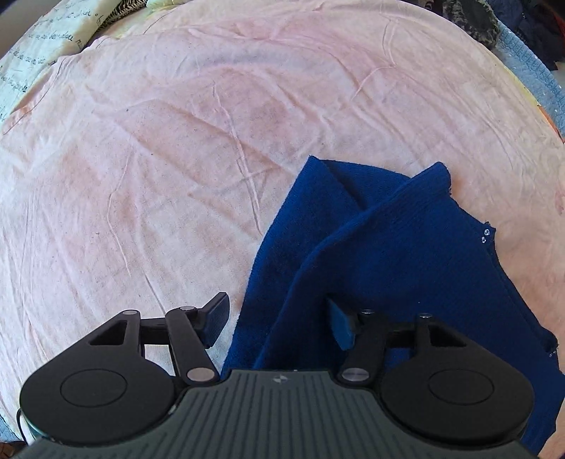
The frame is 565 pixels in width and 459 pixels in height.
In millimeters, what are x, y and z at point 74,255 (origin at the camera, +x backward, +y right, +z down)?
(-171, -171, 17)

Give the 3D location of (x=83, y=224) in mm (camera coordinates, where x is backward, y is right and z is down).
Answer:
(-176, -163, -10)

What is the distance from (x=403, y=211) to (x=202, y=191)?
0.140 meters

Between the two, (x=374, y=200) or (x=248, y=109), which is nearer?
(x=374, y=200)

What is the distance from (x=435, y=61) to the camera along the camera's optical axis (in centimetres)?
21.4

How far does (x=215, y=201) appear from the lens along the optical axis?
0.593 ft

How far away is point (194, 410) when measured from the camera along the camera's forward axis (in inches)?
1.68

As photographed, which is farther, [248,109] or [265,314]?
[248,109]

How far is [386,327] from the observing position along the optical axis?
8.1 cm

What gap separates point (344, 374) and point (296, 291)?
67mm

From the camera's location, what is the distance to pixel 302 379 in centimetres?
5.5

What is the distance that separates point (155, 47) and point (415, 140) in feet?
1.001

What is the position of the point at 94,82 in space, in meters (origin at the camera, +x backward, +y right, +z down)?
(-0.226, -0.231, -0.193)

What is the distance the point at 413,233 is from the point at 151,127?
22.2 cm

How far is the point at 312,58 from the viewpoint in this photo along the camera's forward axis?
0.676ft

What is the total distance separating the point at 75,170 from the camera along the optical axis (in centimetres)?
18.7

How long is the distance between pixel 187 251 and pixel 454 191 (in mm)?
214

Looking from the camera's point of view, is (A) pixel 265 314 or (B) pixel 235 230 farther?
(B) pixel 235 230

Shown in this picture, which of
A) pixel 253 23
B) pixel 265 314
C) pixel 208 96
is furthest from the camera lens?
pixel 253 23

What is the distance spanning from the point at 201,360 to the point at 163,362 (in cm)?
10.9

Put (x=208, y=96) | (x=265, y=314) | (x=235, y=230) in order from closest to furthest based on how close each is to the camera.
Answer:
(x=265, y=314) → (x=235, y=230) → (x=208, y=96)

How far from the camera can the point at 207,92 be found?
20.2 cm

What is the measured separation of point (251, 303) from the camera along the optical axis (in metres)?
0.140
